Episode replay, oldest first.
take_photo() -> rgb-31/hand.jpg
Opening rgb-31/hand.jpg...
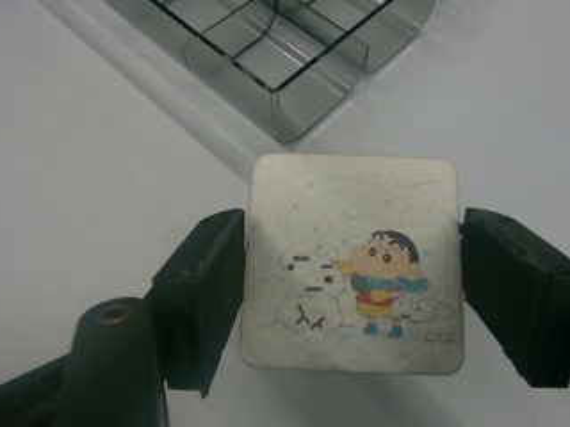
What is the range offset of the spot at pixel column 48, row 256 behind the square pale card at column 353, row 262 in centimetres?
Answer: 7.8 cm
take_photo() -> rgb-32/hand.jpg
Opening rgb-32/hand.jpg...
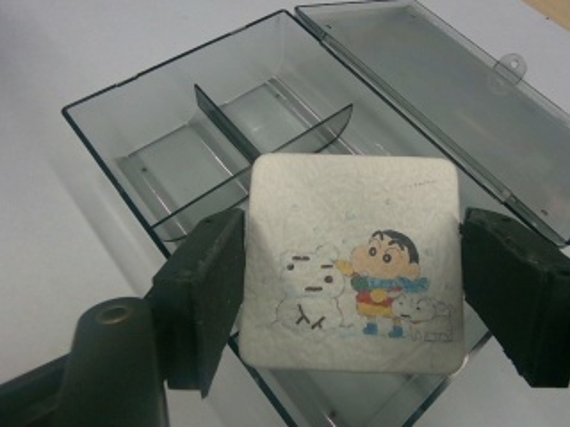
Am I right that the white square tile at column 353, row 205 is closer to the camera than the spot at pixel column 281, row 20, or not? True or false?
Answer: true
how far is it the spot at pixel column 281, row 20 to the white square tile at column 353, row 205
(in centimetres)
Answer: 15.3 cm
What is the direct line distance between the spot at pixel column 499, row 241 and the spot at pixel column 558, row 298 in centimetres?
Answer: 1.7 cm
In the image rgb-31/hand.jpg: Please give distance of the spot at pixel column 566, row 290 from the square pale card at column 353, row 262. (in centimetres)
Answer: 4.4 cm
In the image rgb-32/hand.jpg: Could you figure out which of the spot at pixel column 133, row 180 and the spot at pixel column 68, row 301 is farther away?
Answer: the spot at pixel column 133, row 180
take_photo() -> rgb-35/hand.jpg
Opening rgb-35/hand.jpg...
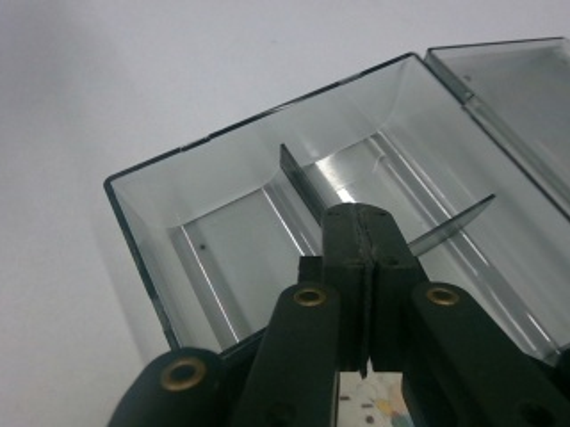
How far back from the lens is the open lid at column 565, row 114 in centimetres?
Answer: 18.6 cm
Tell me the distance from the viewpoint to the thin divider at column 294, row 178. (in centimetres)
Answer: 15.9 cm
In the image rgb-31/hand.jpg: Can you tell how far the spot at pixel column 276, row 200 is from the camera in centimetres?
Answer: 10.1 cm
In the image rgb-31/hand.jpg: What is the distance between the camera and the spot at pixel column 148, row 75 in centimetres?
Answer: 20.9 cm
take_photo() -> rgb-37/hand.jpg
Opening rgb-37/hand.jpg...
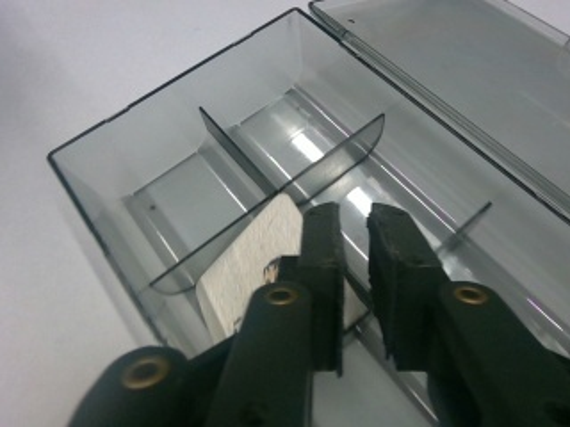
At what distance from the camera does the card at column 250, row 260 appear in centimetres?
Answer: 14.7 cm
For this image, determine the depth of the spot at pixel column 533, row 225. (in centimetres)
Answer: 16.0 cm
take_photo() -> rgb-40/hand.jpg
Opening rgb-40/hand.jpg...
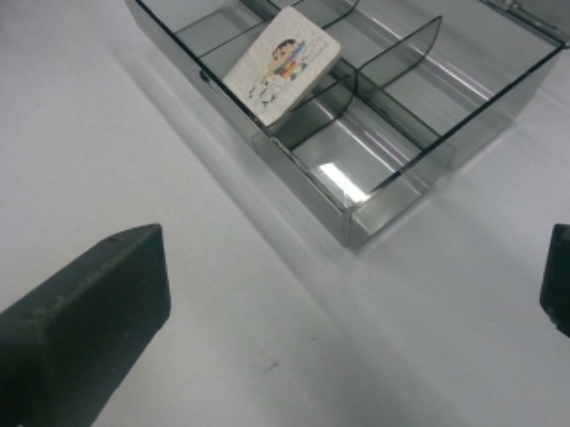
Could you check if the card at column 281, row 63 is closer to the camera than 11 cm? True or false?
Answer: false
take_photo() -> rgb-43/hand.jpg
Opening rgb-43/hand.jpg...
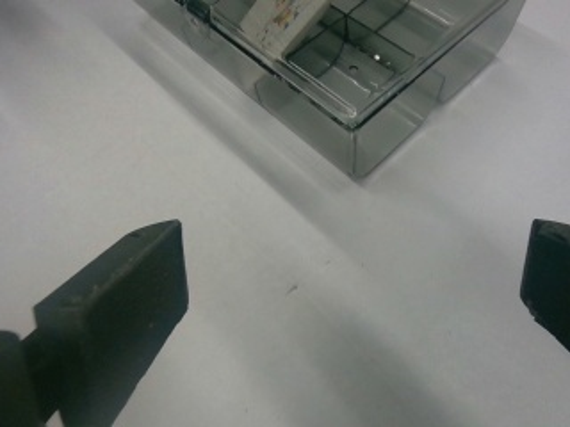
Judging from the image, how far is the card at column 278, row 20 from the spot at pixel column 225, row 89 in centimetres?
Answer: 4.8 cm
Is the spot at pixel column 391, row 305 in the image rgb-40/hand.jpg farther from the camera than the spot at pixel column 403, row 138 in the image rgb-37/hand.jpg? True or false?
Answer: false
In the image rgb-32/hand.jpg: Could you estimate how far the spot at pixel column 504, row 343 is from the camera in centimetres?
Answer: 7.5 cm
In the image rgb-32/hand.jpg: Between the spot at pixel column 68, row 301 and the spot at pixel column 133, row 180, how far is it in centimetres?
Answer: 6.6 cm
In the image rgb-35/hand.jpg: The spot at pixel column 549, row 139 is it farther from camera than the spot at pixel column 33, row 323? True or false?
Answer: true
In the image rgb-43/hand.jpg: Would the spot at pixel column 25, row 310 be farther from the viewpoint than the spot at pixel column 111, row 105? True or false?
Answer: false
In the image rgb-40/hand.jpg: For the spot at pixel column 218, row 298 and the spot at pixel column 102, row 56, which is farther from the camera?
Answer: the spot at pixel column 102, row 56
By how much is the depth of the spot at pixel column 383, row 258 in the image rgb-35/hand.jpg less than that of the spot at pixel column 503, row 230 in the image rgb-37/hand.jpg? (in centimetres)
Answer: 8.3 cm
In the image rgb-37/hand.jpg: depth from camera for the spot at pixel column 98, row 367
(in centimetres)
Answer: 16.3 cm
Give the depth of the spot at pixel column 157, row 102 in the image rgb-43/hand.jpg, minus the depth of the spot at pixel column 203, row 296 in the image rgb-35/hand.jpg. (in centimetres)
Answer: 6.4 cm
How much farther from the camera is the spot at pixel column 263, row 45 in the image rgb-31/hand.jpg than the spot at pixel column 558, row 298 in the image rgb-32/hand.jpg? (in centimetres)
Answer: 15.0 cm
